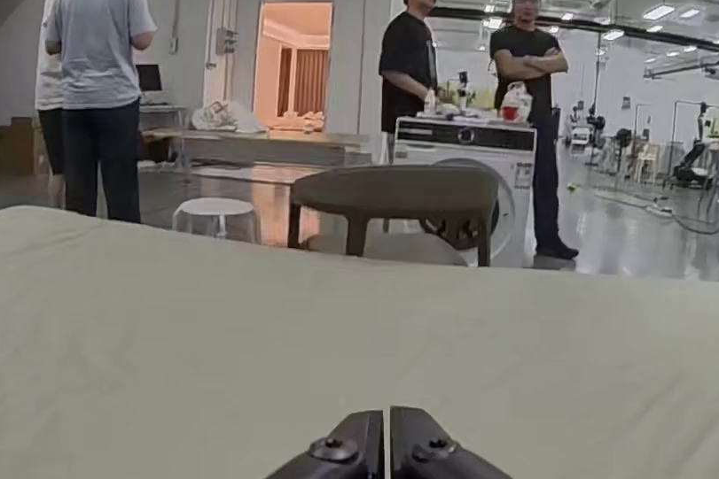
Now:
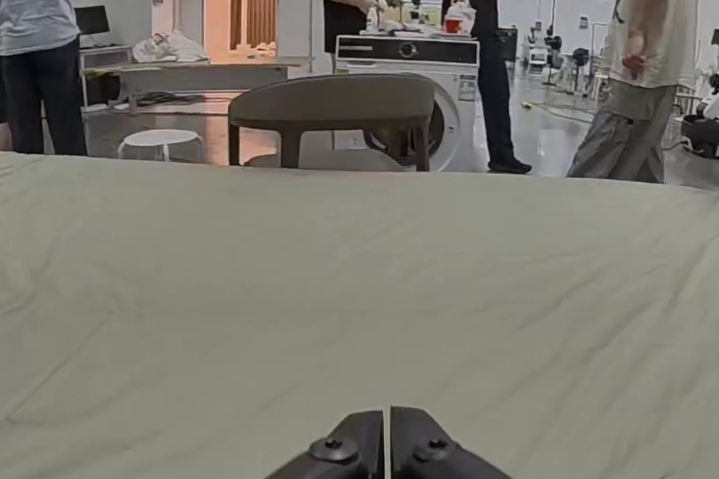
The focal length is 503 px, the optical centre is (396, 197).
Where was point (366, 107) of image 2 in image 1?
[430, 196]
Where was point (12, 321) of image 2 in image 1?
[95, 408]
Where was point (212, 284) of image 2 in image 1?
[303, 384]
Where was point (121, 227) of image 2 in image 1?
[198, 311]
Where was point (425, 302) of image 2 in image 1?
[516, 411]
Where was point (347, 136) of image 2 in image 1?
[406, 222]
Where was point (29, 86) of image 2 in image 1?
[87, 143]
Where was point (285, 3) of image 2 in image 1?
[334, 74]
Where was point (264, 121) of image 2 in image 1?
[328, 205]
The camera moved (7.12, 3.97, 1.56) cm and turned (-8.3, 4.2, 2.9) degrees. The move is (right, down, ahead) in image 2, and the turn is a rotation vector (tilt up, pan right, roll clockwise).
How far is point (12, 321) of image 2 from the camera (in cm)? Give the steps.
In image 1: (95, 408)
Lens distortion: too large to triangulate
Estimated depth ≈ 41.9 cm
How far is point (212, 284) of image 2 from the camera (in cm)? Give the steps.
In image 1: (303, 384)
Lens distortion: too large to triangulate
Estimated depth ≈ 53.8 cm
